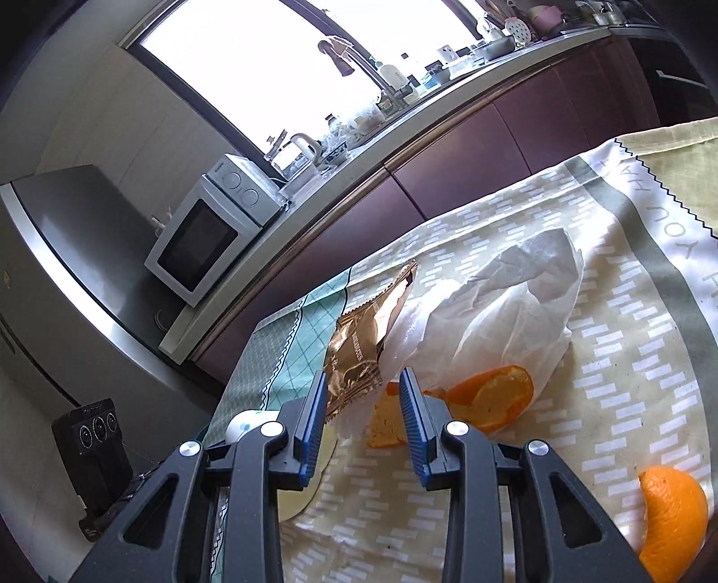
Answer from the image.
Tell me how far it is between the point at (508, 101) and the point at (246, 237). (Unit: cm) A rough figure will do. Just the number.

82

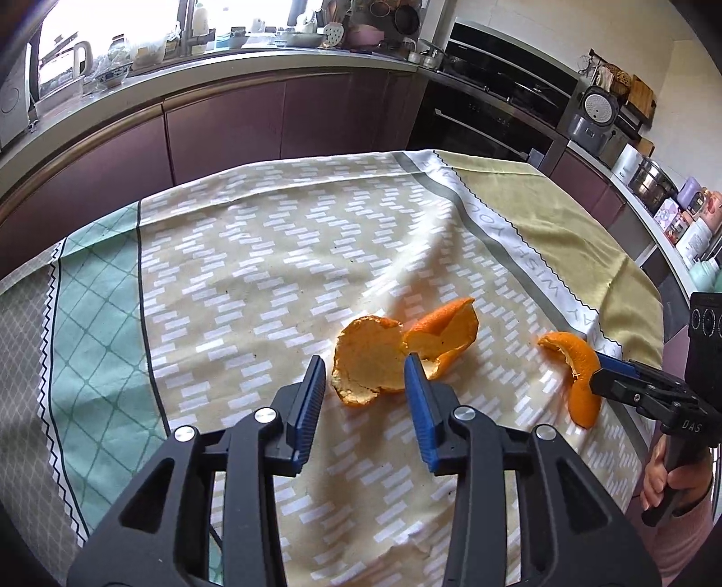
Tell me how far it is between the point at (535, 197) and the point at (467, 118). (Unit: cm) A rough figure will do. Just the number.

125

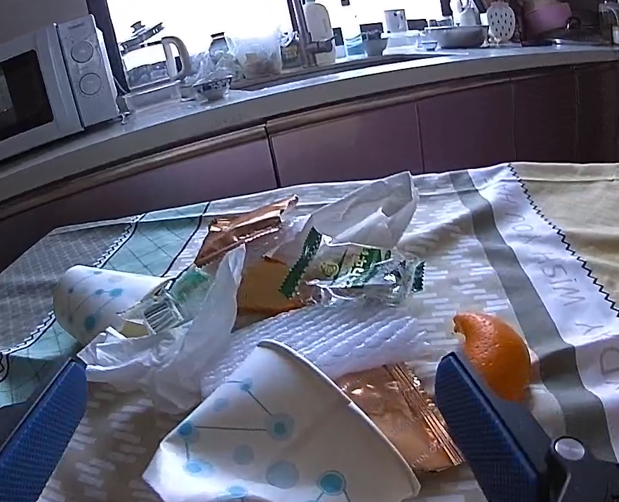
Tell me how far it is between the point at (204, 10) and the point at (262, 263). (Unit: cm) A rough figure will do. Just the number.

129

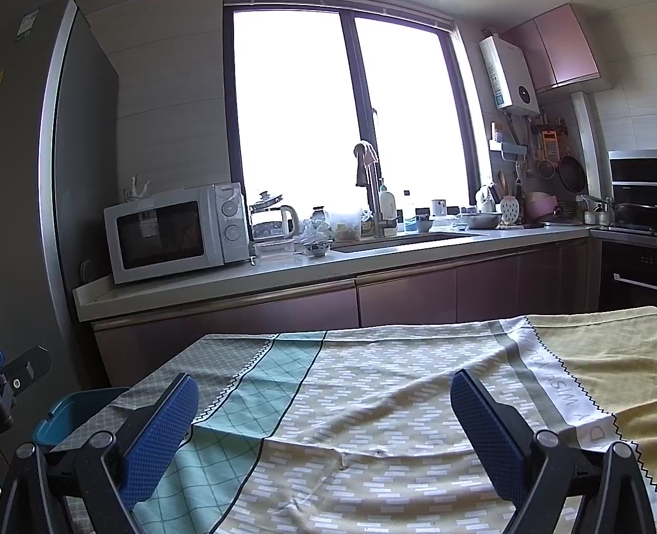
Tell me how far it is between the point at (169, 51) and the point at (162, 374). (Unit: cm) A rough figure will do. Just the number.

145

